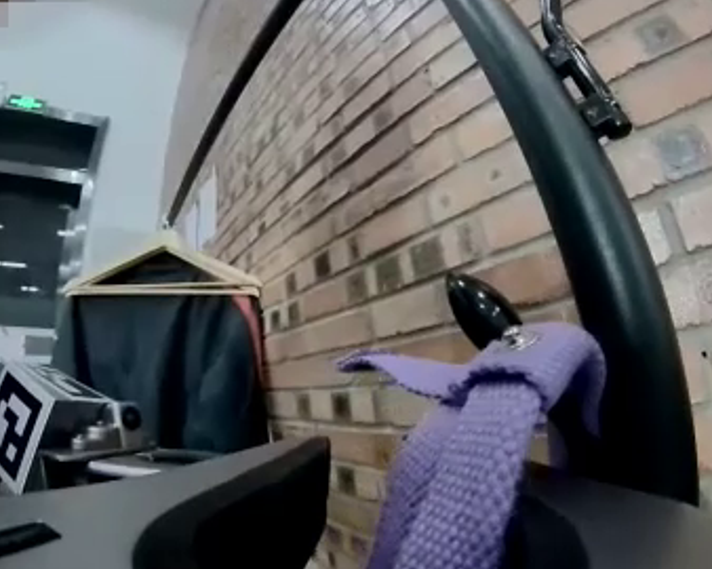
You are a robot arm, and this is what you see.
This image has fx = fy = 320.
[request] Identify whichever of the spot at pixel x=127, y=133 and the spot at pixel x=432, y=178 lies farther from the camera.
[reply] Farther: the spot at pixel x=127, y=133
[request] What's the z-distance of the spot at pixel x=152, y=110 from the camera? Measure in millimeters.
[reply] Roughly 2373 millimetres from the viewpoint.
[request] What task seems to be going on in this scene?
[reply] Hanging or removing a strapped item on a rack
[request] So which is further, the black hook at x=485, y=304 or the spot at pixel x=220, y=428?
[reply] The spot at pixel x=220, y=428, it's more distant.
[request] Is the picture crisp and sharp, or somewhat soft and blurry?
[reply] Somewhat soft and blurry
[request] Does the gap between the lens and the spot at pixel x=142, y=220 exceed 5000 millimetres?
[reply] No.
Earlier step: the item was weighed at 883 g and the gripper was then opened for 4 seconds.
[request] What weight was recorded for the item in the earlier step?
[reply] The item was recorded as weighing 883 g.
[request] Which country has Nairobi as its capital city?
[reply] Kenya
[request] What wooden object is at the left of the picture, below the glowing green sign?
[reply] A clothes hanger
